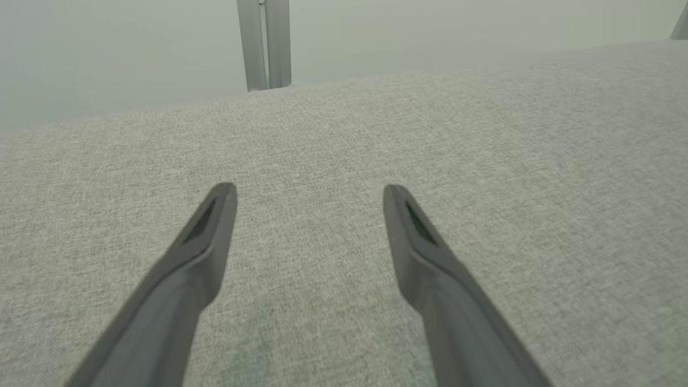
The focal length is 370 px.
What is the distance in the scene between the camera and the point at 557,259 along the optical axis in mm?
152

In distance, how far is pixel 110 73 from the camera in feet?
1.581

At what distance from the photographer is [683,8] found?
87.9cm

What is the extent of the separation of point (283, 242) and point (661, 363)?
12.9 centimetres

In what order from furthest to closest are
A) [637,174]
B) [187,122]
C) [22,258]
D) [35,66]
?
[35,66], [187,122], [637,174], [22,258]

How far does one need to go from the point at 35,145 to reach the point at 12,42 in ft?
1.165

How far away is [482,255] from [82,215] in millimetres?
173

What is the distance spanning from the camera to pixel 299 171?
18.9 centimetres

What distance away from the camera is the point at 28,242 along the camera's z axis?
0.462 ft

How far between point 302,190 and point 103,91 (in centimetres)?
47.9

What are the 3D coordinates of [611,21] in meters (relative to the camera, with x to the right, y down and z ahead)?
(0.565, -0.366, 0.815)

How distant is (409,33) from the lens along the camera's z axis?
64.1 centimetres

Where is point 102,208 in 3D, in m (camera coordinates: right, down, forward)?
(-0.112, 0.007, 0.159)

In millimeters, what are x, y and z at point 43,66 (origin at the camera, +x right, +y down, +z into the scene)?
(-408, -172, 441)

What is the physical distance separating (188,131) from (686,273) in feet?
0.819

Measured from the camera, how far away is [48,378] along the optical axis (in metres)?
0.101

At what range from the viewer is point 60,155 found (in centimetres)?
19.5

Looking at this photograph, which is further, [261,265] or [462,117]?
[462,117]

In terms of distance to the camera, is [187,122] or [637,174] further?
[187,122]

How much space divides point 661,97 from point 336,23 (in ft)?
1.409

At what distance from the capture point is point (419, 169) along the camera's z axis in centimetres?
19.4

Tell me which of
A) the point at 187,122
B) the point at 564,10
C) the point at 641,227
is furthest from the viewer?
the point at 564,10

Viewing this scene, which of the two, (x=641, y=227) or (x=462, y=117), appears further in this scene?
(x=462, y=117)
